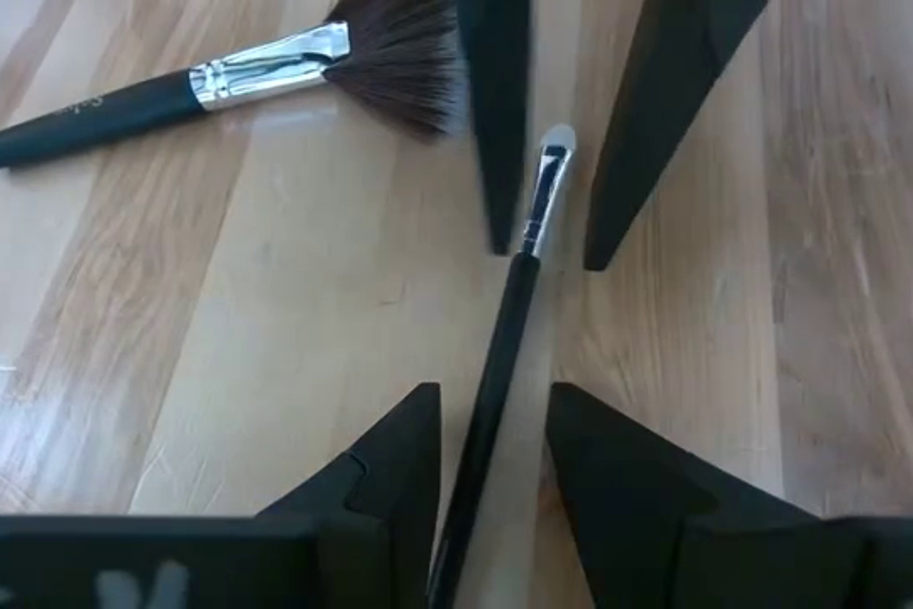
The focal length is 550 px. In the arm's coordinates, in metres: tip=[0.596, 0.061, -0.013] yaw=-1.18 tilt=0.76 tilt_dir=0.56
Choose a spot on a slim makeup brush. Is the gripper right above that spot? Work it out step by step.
Slim makeup brush: pixel (497, 366)
Spot straight below the gripper: (497, 398)
Gap right in the image ≈ 0.001 m
Gap up in the image ≈ 0.003 m
Image right, in the arm's axes = (cos(yaw), sin(yaw)) = (cos(-1.18), sin(-1.18)) = (0.381, -0.925)
Image up, in the arm's axes = (-sin(yaw), cos(yaw)) = (0.925, 0.381)
Move = gap right * image right + gap up * image up = 0.001 * (0.381, -0.925) + 0.003 * (0.925, 0.381) = (0.003, 0.000) m
Goal = tip + move = (0.596, 0.061) + (0.003, 0.000) = (0.599, 0.061) m
Length of the move = sqrt(0.003^2 + 0.000^2) = 0.003 m
Lined up (within 0.02 m)? 0.003 < 0.02, so yes
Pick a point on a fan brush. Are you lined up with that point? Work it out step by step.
Fan brush: pixel (224, 85)
Spot straight below the gripper: (497, 398)
Gap right in the image ≈ -0.059 m
Gap up in the image ≈ 0.072 m
Image right, in the arm's axes = (cos(yaw), sin(yaw)) = (cos(-1.18), sin(-1.18)) = (0.381, -0.925)
Image up, in the arm's axes = (-sin(yaw), cos(yaw)) = (0.925, 0.381)
Move = gap right * image right + gap up * image up = -0.059 * (0.381, -0.925) + 0.072 * (0.925, 0.381) = (0.044, 0.082) m
Goal = tip + move = (0.596, 0.061) + (0.044, 0.082) = (0.640, 0.143) m
Length of the move = sqrt(0.044^2 + 0.082^2) = 0.093 m
Lined up (within 0.02 m)? 0.093 >= 0.02, so no
